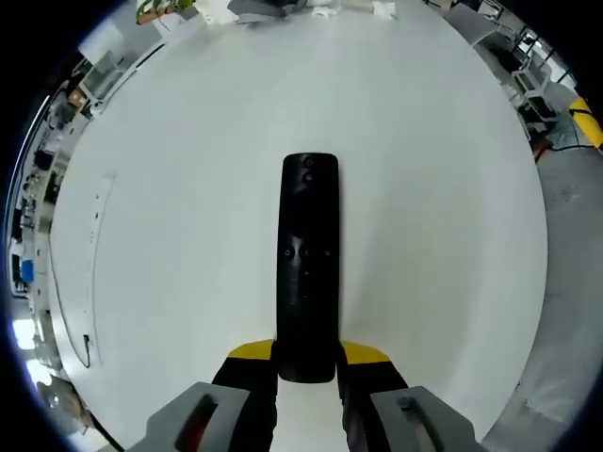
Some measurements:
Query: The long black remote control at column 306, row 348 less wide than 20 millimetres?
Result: nope
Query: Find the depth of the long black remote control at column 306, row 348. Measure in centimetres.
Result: Depth: 10.1 centimetres.
